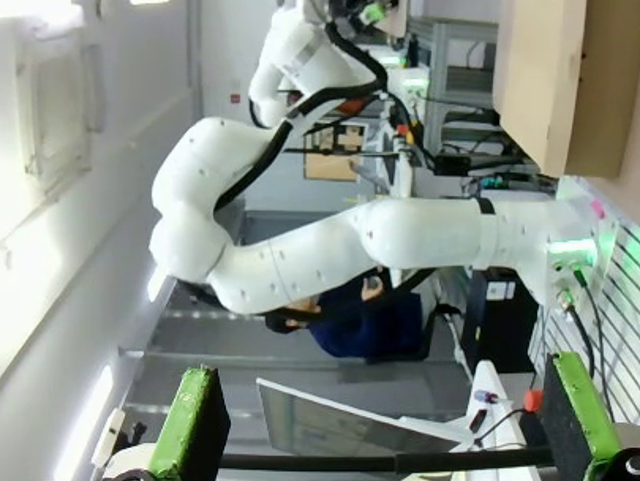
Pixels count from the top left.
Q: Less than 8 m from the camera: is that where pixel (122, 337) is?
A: yes
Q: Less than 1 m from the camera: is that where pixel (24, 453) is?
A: no
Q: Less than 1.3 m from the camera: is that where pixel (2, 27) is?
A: no
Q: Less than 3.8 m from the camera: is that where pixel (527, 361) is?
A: yes
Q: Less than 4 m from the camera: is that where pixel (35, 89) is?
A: yes
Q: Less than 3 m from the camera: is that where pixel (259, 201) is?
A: no
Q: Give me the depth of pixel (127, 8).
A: 3.63 m
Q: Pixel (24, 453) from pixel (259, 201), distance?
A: 3.36 m
